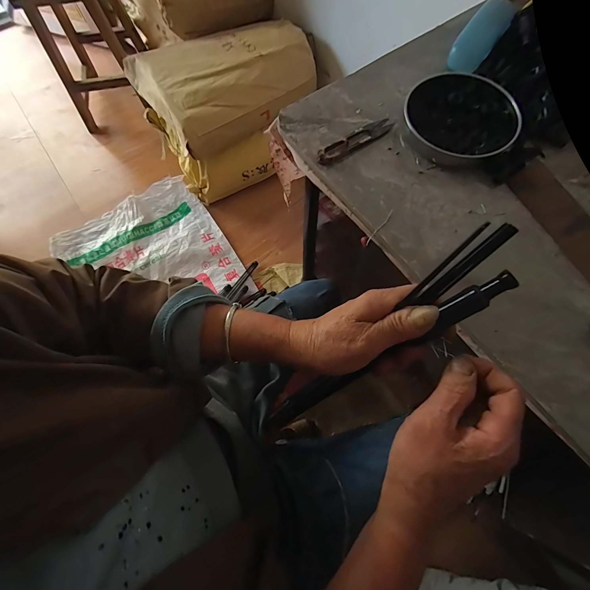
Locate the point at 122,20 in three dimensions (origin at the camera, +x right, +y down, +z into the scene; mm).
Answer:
(-827, -1320, 1510)

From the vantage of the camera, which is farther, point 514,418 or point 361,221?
point 361,221

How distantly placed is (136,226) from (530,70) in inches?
51.03

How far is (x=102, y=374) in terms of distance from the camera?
0.709 ft

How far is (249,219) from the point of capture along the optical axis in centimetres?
133.5

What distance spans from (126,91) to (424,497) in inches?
79.81

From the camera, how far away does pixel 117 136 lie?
1.59m

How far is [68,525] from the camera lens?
0.16m

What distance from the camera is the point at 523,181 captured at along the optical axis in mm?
382

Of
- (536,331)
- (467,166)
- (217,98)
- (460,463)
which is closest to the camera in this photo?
(460,463)

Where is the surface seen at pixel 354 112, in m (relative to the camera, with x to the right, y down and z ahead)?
(0.083, -0.257, 0.441)

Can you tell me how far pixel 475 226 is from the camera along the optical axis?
1.248 feet

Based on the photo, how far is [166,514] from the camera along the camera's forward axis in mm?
218

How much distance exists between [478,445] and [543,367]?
0.17 metres

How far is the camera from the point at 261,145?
118.9cm

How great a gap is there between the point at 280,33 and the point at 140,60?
20.83 inches

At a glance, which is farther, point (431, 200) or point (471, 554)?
point (471, 554)

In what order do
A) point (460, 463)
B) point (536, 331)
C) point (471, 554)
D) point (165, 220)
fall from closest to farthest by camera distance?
point (460, 463) < point (536, 331) < point (471, 554) < point (165, 220)

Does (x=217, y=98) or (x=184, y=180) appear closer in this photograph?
(x=217, y=98)

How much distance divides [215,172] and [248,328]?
3.578ft

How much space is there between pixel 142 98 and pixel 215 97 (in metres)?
0.43

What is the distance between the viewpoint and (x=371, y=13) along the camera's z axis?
160.9 centimetres

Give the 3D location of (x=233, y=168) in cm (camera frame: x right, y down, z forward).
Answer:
(-23.8, -49.0, 122.1)
